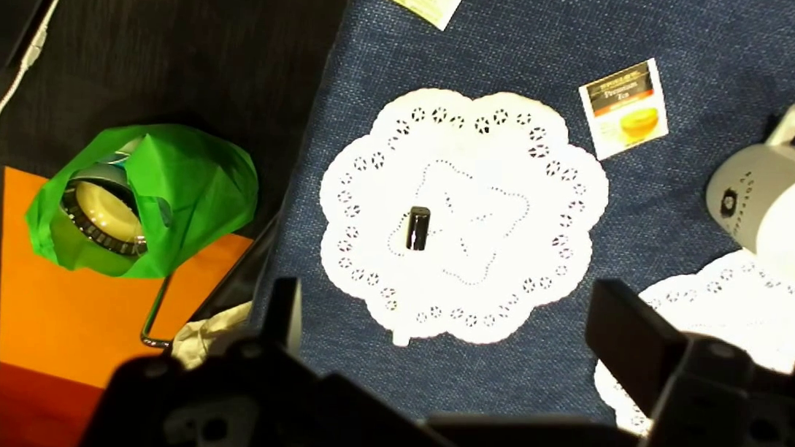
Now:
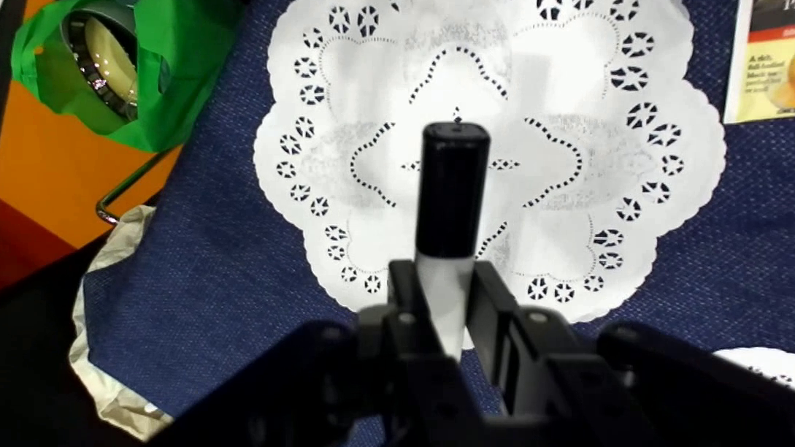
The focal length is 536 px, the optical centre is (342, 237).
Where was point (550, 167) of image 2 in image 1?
[512, 210]
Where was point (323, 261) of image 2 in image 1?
[383, 314]
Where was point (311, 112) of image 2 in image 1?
[354, 221]
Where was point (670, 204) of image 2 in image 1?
[587, 211]
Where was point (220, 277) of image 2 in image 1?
[311, 349]
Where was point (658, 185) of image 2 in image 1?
[576, 202]
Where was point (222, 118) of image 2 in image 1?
[295, 242]
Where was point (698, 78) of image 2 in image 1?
[576, 140]
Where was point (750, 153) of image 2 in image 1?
[619, 171]
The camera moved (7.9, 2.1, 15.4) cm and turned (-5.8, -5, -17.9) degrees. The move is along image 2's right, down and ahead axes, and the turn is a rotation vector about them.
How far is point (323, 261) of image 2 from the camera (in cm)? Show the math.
In image 1: (383, 314)
Lens distortion: small
Corrected for the turn = (383, 314) rotated by (5.8, 5, 17.9) degrees = (412, 277)
Parallax in x = 412 - 323 = 89 px
Pixels from centre = 412 - 342 = 70 px
Depth = (focal length * move right - pixels from centre * move ahead) / parallax = (536 * 7.9 - 70 * 15.4) / 89 = (4234.4 - 1078) / 89 = 3156.4 / 89 = 35.5 cm
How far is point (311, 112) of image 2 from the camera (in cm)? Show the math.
In image 1: (354, 221)
Lens distortion: small
Corrected for the turn = (354, 221) rotated by (5.8, 5, 17.9) degrees = (413, 179)
Parallax in x = 413 - 311 = 102 px
Pixels from centre = 413 - 342 = 71 px
Depth = (focal length * move right - pixels from centre * move ahead) / parallax = (536 * 7.9 - 71 * 15.4) / 102 = (4234.4 - 1093.4) / 102 = 3141 / 102 = 30.8 cm
